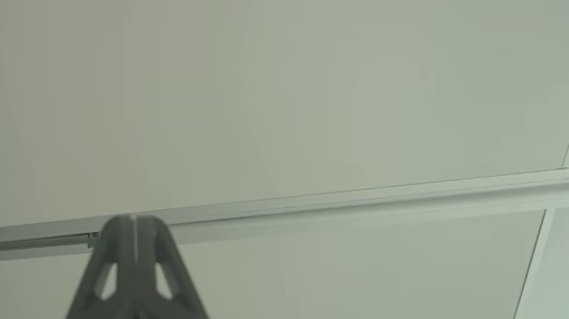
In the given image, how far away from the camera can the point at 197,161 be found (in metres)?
0.754

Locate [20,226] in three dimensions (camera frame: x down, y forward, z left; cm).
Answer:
(9.8, 69.3, 38.7)

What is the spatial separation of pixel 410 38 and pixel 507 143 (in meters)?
0.252

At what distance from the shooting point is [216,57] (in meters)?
0.707

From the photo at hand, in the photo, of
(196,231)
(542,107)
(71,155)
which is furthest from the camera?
(542,107)

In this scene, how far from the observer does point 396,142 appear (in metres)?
0.841

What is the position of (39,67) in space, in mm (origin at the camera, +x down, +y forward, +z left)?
(-125, 628, 317)

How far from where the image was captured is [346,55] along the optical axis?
2.517ft

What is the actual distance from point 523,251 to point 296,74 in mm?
513

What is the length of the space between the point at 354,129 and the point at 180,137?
25.9 centimetres

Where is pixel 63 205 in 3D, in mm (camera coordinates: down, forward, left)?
(67, 706, 321)

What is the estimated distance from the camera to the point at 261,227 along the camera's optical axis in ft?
2.648

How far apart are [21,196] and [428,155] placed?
2.035 feet

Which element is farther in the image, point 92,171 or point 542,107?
point 542,107

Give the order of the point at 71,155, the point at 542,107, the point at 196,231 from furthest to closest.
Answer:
the point at 542,107, the point at 196,231, the point at 71,155

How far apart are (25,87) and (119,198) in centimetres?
21.2

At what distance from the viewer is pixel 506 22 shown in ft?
2.727

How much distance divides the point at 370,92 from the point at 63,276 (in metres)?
0.543

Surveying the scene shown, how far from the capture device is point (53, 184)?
0.690m

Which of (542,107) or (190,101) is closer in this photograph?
(190,101)

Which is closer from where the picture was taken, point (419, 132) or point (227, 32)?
point (227, 32)

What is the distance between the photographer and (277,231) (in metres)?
0.815

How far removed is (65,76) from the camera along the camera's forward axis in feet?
2.113
